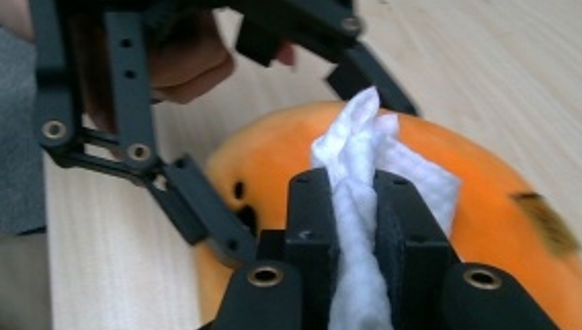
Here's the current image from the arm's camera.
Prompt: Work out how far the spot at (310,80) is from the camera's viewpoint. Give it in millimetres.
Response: About 300 mm.

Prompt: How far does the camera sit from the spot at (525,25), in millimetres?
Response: About 338 mm.

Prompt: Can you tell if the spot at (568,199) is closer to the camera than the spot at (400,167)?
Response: No.

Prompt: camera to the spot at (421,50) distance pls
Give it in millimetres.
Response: About 320 mm.

